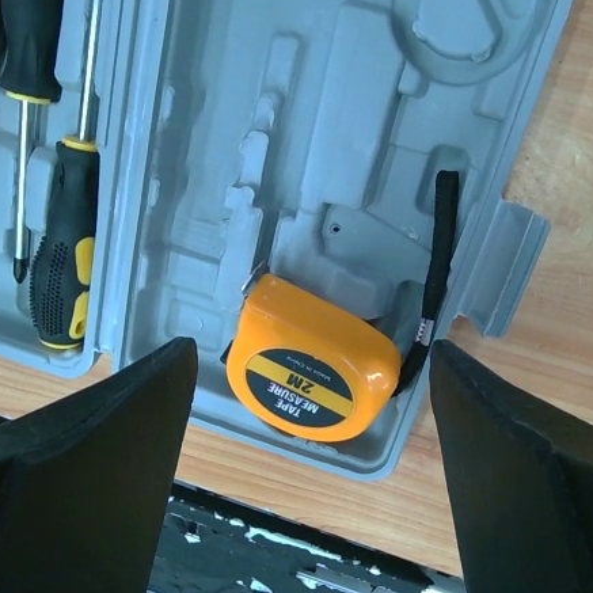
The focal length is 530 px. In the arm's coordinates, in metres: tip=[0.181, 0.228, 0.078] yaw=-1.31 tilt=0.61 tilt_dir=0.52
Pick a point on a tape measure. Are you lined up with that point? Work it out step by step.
Tape measure: at (312, 367)
Where the gripper would land if lowered straight down: (332, 314)
Error right in the picture ~ -0.006 m
Error up in the picture ~ -0.017 m
Picture right, in the arm's axes = (cos(yaw), sin(yaw)) = (cos(-1.31), sin(-1.31)) = (0.258, -0.966)
Picture up, in the arm's axes = (-sin(yaw), cos(yaw)) = (0.966, 0.258)
Move = error right * picture right + error up * picture up = -0.006 * (0.258, -0.966) + (-0.017) * (0.966, 0.258) = (-0.018, 0.001) m
New position = tip + move = (0.181, 0.228) + (-0.018, 0.001) = (0.163, 0.229) m
Distance to move = sqrt((-0.018)**2 + 0.001**2) = 0.018 m
Lined up (within 0.02 m)? 0.018 < 0.02, so yes
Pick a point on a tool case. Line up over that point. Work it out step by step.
Tool case: at (288, 105)
Where the gripper would land if lowered straight down: (332, 314)
Error right in the picture ~ -0.019 m
Error up in the picture ~ 0.069 m
Picture right, in the arm's axes = (cos(yaw), sin(yaw)) = (cos(-1.31), sin(-1.31)) = (0.258, -0.966)
Picture up, in the arm's axes = (-sin(yaw), cos(yaw)) = (0.966, 0.258)
Move = error right * picture right + error up * picture up = -0.019 * (0.258, -0.966) + 0.069 * (0.966, 0.258) = (0.062, 0.036) m
New position = tip + move = (0.181, 0.228) + (0.062, 0.036) = (0.243, 0.264) m
Distance to move = sqrt(0.062**2 + 0.036**2) = 0.072 m
Lined up before the move (within 0.02 m)? 0.072 >= 0.02, so no
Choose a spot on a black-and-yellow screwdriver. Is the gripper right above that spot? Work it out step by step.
Black-and-yellow screwdriver: at (64, 254)
Where the gripper would land if lowered straight down: (332, 314)
Error right in the picture ~ -0.103 m
Error up in the picture ~ 0.016 m
Picture right, in the arm's axes = (cos(yaw), sin(yaw)) = (cos(-1.31), sin(-1.31)) = (0.258, -0.966)
Picture up, in the arm's axes = (-sin(yaw), cos(yaw)) = (0.966, 0.258)
Move = error right * picture right + error up * picture up = -0.103 * (0.258, -0.966) + 0.016 * (0.966, 0.258) = (-0.011, 0.104) m
New position = tip + move = (0.181, 0.228) + (-0.011, 0.104) = (0.170, 0.332) m
Distance to move = sqrt((-0.011)**2 + 0.104**2) = 0.105 m
Lined up (within 0.02 m)? 0.105 >= 0.02, so no
